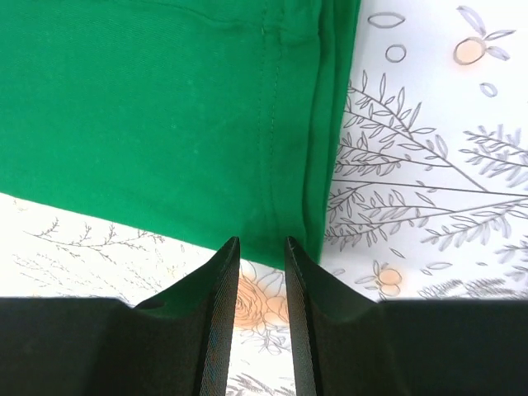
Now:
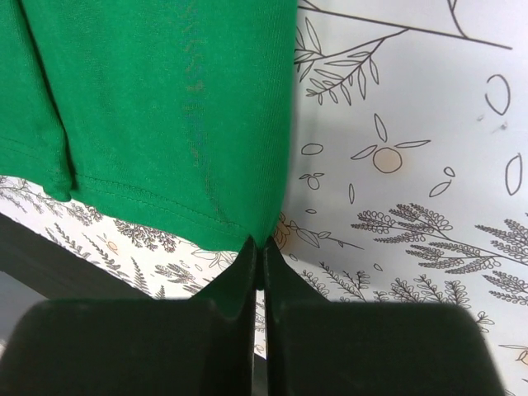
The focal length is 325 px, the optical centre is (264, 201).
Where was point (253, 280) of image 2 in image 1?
on the gripper
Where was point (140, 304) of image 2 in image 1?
on the gripper
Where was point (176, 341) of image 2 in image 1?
on the gripper
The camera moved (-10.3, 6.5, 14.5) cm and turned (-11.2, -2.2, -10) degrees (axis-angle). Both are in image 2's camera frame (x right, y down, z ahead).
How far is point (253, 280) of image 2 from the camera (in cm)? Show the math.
Match in image 1: it moves with the camera, so can't triangulate
Depth by eye ≈ 9.6 cm
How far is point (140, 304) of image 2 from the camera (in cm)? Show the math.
Match in image 1: it moves with the camera, so can't triangulate
Depth by eye ≈ 3.4 cm
